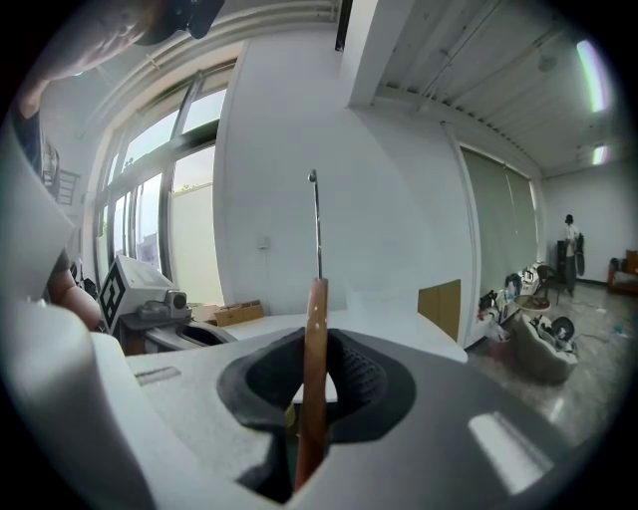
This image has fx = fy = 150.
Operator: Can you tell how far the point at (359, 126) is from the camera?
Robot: 104.8 cm
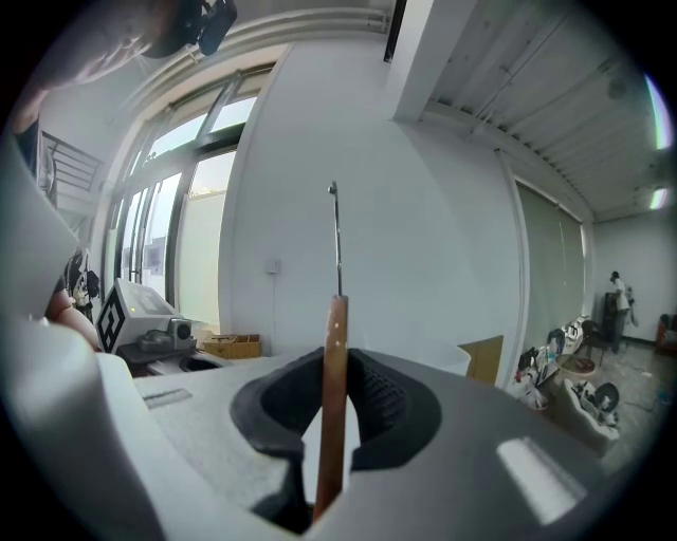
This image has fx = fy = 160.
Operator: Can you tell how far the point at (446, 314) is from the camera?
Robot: 89.1 cm
